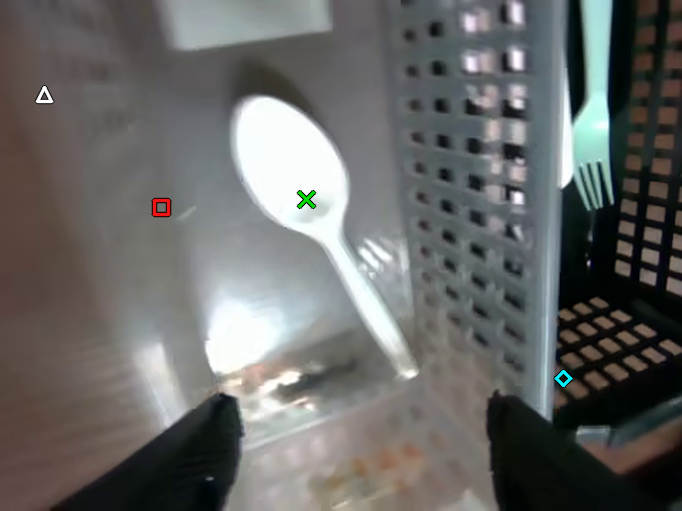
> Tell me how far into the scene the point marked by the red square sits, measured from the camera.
Looking through the camera, the point marked by the red square is about 0.189 m away.
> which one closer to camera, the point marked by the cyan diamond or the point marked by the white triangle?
Comparing the point marked by the cyan diamond and the point marked by the white triangle, the smaller distance from the camera belongs to the point marked by the white triangle.
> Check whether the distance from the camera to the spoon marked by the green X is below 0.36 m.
Yes
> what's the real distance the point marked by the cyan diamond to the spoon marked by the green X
The 3D distance between the point marked by the cyan diamond and the spoon marked by the green X comes to 0.148 m.
